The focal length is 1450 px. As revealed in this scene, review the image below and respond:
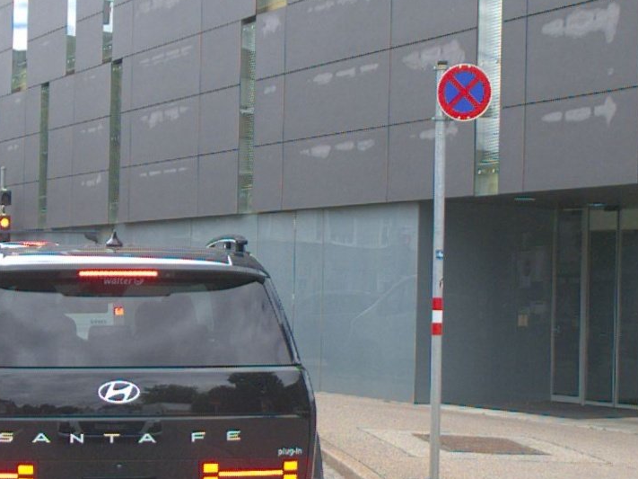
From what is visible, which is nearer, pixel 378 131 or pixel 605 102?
pixel 605 102

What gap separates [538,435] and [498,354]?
5.97 m

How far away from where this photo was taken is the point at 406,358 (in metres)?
21.1

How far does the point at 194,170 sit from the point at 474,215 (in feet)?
22.8

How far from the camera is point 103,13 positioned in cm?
3043

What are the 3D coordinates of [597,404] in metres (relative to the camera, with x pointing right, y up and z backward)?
(3.97, -2.26, -21.19)

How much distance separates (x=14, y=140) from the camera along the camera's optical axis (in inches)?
1373

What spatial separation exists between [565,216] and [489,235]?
4.88 feet

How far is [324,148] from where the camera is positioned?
904 inches

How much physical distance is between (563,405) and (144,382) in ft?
52.6

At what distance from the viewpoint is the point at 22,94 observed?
3444 cm

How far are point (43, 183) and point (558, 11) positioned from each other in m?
17.5

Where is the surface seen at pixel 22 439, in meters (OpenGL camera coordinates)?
(-1.17, -0.75, -5.62)

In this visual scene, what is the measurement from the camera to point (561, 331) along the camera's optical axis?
73.3ft

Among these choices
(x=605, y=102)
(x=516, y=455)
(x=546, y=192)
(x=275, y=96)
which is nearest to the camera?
(x=516, y=455)

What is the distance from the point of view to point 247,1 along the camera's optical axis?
2518cm

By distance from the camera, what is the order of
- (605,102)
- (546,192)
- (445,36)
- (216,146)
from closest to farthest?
(605,102) → (546,192) → (445,36) → (216,146)

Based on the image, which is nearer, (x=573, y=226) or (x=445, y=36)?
(x=445, y=36)

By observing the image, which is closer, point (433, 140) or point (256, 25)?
point (433, 140)

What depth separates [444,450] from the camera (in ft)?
43.3

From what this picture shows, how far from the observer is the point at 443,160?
20357 mm

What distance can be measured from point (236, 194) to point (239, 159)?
59 cm

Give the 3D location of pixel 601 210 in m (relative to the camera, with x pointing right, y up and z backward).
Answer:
(4.19, 0.41, -22.13)
